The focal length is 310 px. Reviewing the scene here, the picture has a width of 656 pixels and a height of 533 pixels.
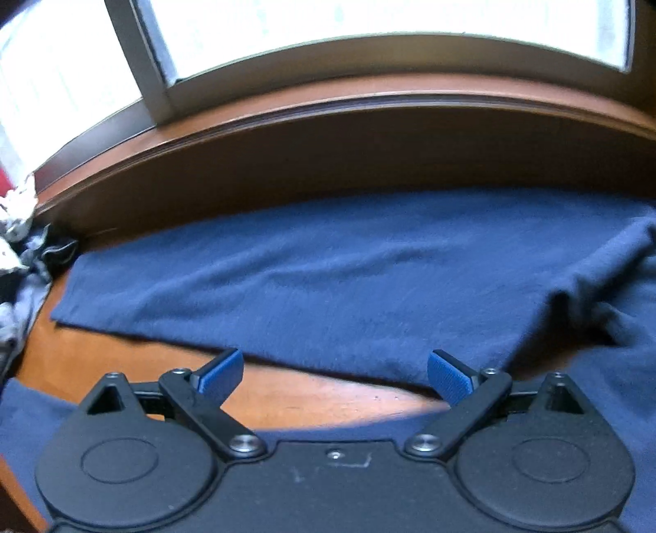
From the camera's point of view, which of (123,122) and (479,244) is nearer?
(479,244)

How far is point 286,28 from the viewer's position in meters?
0.258

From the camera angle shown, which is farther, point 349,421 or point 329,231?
point 329,231

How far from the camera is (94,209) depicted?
0.310m

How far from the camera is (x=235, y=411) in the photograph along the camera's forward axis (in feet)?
0.519

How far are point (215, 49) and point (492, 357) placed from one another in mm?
418

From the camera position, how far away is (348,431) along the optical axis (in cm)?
14.0

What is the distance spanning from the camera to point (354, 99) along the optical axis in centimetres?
21.4

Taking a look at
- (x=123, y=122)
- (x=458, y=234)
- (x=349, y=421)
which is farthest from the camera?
(x=123, y=122)

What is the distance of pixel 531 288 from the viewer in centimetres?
16.3

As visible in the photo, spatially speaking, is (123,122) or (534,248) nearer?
(534,248)

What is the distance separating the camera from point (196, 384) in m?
0.088

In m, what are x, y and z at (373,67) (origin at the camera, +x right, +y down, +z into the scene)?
(0.042, -0.221, 0.269)

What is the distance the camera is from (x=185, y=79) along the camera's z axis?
283mm

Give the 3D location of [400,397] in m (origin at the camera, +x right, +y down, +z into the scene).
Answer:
(0.034, 0.064, 0.147)

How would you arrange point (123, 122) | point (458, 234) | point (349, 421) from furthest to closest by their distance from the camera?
point (123, 122) → point (458, 234) → point (349, 421)

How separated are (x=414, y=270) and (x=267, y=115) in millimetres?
174

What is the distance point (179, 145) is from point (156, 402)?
25.1 centimetres

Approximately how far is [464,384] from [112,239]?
0.403 meters

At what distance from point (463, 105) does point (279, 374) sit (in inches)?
9.22

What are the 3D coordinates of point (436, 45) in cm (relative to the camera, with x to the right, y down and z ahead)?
(10.7, -24.2, 24.0)

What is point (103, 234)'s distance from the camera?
1.072ft

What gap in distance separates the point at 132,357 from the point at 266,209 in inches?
6.79
